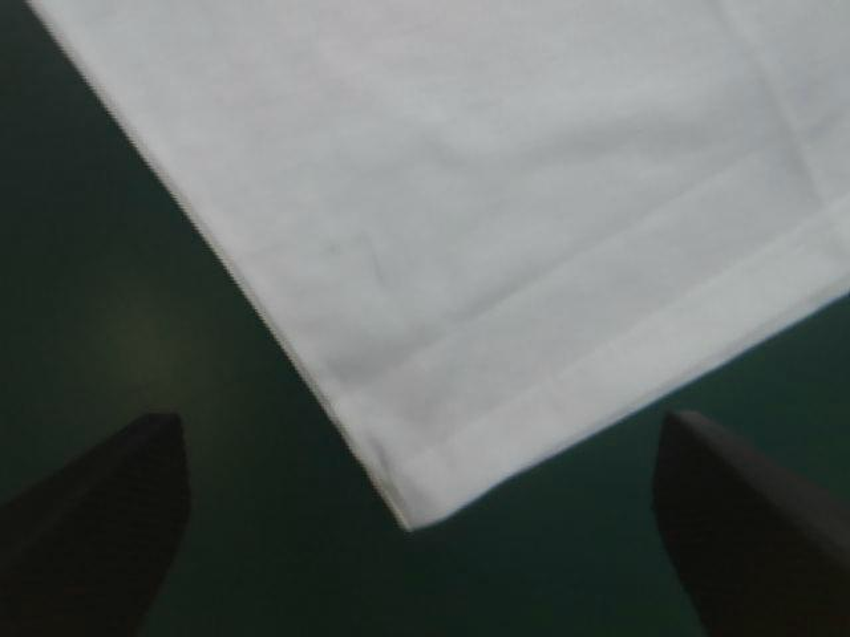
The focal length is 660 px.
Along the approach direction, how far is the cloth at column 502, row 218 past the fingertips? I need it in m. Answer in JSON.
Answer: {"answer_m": 0.093}
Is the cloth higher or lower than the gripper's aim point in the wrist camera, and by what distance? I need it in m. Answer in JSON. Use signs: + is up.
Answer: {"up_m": 0.021}
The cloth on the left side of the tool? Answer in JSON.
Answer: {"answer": false}
